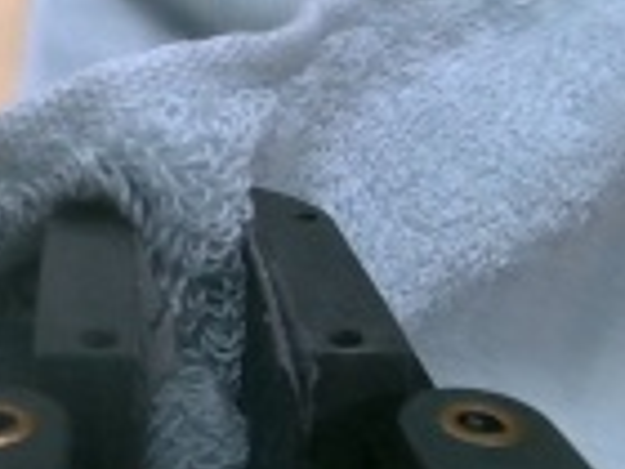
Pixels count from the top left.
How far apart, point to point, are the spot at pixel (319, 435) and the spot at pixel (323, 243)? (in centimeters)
2.3
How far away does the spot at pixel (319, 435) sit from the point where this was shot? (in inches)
3.1
